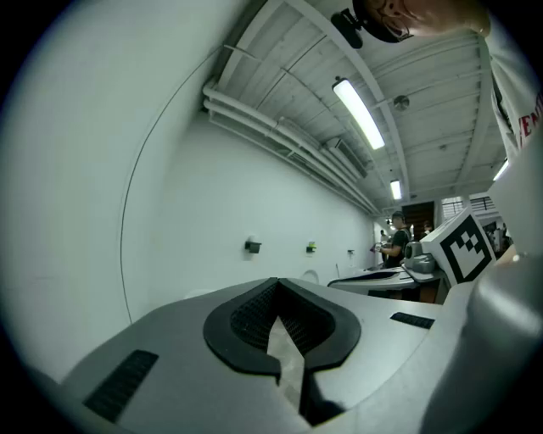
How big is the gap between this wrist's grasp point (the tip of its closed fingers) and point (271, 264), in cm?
171.6

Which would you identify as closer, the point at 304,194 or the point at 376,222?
the point at 304,194

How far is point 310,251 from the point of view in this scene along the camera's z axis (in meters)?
2.21

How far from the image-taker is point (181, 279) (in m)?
1.06

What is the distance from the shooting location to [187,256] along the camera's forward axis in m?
1.14

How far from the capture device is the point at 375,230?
4.69 meters

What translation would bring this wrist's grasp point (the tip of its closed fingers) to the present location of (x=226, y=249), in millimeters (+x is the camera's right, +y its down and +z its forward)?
(-560, 318, 1274)

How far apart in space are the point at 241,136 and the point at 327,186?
80.34 inches

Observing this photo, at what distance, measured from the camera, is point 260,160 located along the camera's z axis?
1.78 m

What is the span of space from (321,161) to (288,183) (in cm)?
73.6

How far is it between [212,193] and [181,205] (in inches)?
13.95

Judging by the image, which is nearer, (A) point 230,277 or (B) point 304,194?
(A) point 230,277

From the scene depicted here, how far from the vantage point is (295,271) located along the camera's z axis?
6.448ft

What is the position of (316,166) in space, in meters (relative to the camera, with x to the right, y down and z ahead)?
(0.798, -0.977, 2.310)

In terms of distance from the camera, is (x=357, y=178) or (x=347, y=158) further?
(x=357, y=178)

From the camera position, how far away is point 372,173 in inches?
97.50

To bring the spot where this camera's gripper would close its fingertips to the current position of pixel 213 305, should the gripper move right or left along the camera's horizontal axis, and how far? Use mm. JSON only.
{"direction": "left", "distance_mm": 42}

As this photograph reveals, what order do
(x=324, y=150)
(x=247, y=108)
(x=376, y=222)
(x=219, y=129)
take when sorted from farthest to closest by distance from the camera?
(x=376, y=222)
(x=324, y=150)
(x=219, y=129)
(x=247, y=108)

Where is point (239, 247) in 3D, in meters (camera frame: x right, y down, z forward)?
(-0.417, 0.370, 1.480)

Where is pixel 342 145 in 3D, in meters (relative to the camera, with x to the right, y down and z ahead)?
(1.049, -1.115, 1.699)

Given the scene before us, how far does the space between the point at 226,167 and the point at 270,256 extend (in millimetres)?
1300

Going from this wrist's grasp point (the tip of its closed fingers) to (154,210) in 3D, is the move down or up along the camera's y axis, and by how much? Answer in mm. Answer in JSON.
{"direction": "up", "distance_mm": 114}

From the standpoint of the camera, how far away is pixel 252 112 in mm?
1169

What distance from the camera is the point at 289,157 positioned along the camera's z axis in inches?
79.74

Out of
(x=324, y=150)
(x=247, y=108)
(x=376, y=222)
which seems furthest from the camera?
(x=376, y=222)

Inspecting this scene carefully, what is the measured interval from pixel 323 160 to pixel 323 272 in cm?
213.5

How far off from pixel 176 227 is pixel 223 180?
739 mm
